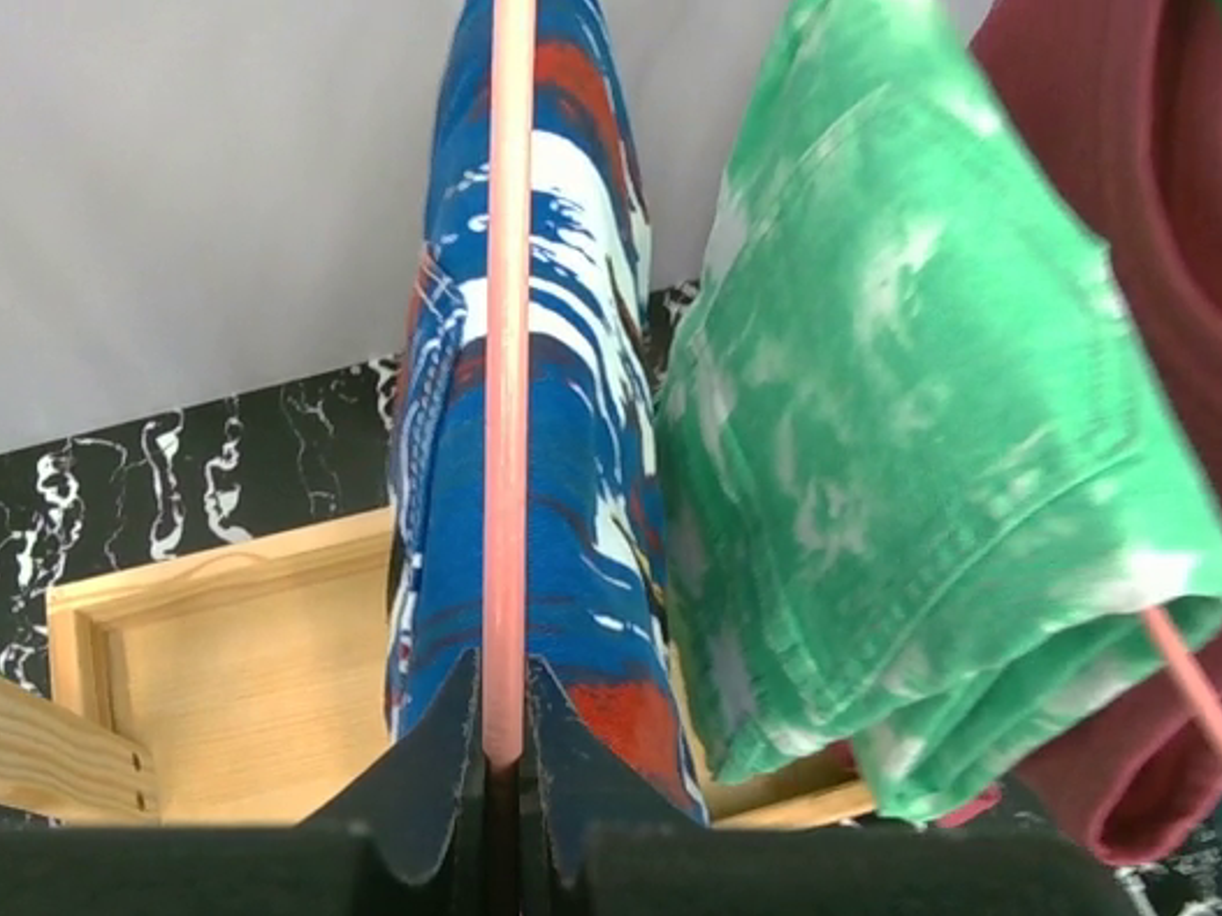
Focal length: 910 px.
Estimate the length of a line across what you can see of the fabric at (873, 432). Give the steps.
Real size ≈ 24.8 cm
Edge pixels: (739, 133), (1020, 757)
Apparent size = sqrt((1020 - 739)^2 + (757 - 133)^2) = 684 px
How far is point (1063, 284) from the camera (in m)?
0.220
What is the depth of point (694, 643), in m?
0.396
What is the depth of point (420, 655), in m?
0.163
